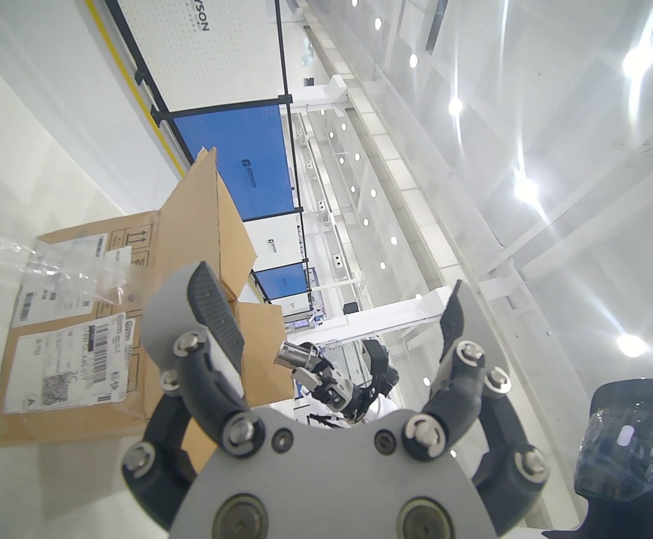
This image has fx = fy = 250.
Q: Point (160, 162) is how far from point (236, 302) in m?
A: 2.05
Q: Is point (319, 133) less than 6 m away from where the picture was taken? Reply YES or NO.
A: NO.
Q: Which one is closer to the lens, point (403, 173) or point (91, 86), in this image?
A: point (91, 86)
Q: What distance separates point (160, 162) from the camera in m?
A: 1.93
